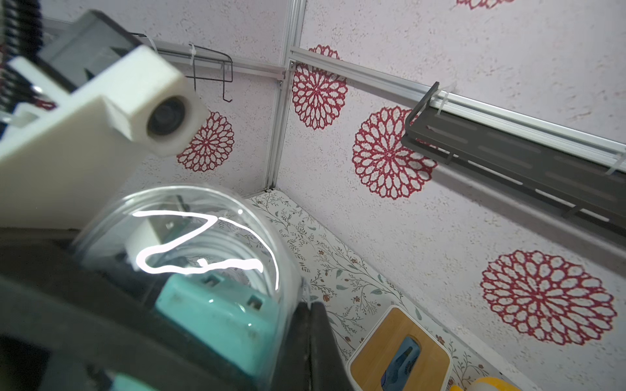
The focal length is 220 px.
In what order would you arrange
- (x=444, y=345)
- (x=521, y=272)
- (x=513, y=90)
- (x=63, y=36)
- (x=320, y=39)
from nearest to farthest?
1. (x=63, y=36)
2. (x=513, y=90)
3. (x=521, y=272)
4. (x=444, y=345)
5. (x=320, y=39)

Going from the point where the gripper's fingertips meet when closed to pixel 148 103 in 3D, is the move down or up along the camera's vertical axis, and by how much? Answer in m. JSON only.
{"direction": "up", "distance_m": 0.082}

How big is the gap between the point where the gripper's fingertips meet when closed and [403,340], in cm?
39.5

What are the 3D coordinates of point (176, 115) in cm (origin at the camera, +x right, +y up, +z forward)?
(-6.0, 3.2, 9.9)

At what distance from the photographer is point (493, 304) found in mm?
461

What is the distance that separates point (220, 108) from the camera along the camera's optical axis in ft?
1.96

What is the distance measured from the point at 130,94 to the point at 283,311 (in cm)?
9.5

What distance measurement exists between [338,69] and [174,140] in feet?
1.74

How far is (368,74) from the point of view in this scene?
0.50m

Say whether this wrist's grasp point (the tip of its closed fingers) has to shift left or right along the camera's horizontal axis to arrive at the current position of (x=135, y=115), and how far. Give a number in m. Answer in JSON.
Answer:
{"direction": "left", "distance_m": 0.066}

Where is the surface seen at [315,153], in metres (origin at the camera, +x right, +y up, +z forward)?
(0.018, 0.113, 0.691)

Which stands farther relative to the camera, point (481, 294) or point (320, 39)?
point (320, 39)

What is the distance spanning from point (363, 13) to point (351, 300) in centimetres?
61.6

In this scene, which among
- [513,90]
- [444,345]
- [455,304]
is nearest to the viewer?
[513,90]

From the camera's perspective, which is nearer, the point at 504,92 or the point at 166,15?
the point at 504,92

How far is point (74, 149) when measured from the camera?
8.3 centimetres

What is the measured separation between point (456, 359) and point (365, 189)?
1.284ft

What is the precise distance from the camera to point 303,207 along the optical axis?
2.563ft

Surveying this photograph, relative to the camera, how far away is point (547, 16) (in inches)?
12.79

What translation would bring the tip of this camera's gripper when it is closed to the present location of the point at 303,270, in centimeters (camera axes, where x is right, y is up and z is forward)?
(-1.8, -13.1, 44.6)

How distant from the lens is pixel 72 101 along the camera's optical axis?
0.256ft

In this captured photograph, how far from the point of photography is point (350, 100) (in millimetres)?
573

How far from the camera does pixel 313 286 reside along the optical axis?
1.675 ft

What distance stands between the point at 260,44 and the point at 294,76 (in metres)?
0.13

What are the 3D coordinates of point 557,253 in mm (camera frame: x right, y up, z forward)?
(432, -101, 381)

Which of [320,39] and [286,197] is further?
[286,197]

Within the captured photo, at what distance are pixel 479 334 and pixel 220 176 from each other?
78.1 cm
